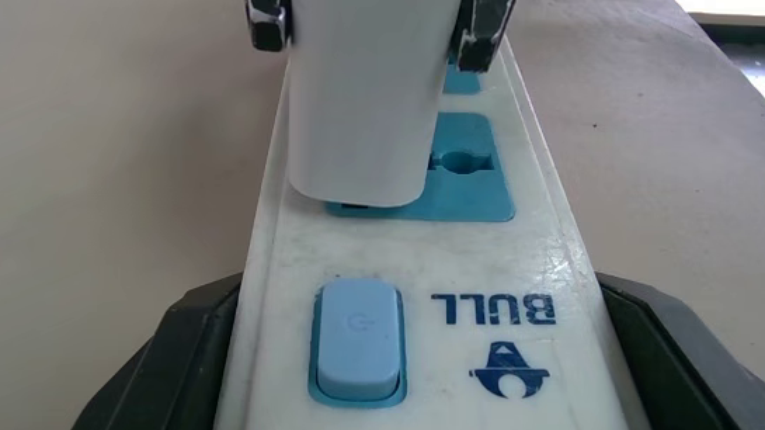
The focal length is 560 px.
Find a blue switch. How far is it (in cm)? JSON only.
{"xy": [360, 342], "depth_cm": 7.5}
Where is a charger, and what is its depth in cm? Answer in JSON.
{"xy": [365, 75], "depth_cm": 7.6}
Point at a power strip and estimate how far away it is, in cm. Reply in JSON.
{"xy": [525, 229], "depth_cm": 9.5}
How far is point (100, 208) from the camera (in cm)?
13.9
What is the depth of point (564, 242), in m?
0.09
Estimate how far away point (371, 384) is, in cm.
7.1
